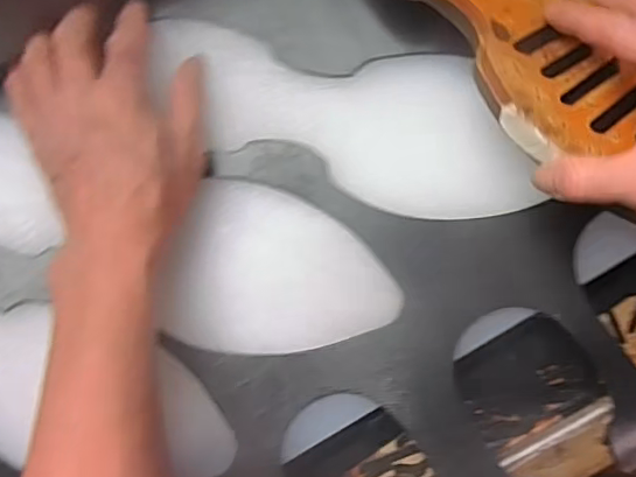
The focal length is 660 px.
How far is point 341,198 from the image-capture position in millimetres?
394

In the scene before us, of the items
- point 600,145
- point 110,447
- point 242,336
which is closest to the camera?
point 110,447

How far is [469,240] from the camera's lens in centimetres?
39.1

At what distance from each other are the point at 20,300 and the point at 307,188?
18.7 cm

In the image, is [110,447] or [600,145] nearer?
[110,447]

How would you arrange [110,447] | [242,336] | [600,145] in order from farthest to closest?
[242,336], [600,145], [110,447]

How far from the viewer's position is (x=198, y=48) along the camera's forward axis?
405mm

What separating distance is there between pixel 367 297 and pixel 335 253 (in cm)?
3.2

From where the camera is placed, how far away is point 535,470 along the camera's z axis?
1.227 feet

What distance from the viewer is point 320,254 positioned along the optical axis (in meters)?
0.391

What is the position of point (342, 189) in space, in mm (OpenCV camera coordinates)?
(15, -29, 395)

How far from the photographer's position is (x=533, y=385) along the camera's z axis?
40.8 centimetres

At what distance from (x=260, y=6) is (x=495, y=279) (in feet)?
0.725

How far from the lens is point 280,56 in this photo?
16.13 inches

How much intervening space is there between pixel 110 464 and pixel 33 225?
0.171 metres

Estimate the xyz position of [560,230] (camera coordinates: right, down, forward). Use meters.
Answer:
(0.145, -0.004, 0.385)

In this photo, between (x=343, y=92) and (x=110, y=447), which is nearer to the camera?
(x=110, y=447)

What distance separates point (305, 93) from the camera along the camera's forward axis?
0.405 metres

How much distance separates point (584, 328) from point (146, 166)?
0.862ft

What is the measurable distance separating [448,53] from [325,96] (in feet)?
0.265

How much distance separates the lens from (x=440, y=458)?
369 mm

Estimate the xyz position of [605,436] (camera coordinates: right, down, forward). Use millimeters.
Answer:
(169, 117, 374)

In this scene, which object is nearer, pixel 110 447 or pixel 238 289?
pixel 110 447
